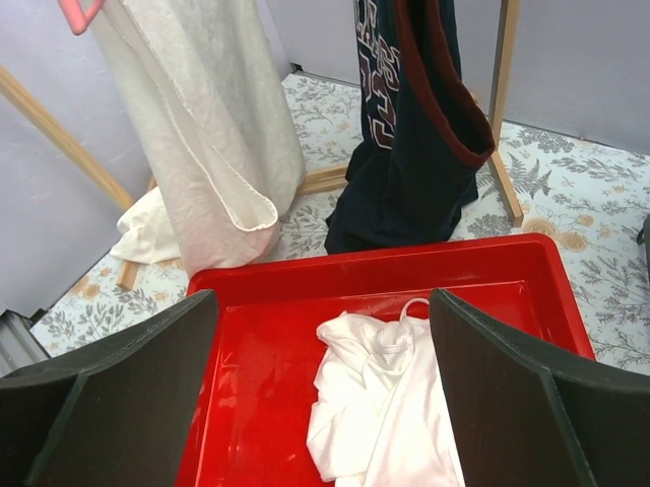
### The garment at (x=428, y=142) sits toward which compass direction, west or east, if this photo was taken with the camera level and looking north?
east

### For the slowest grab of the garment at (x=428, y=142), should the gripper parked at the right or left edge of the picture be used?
left

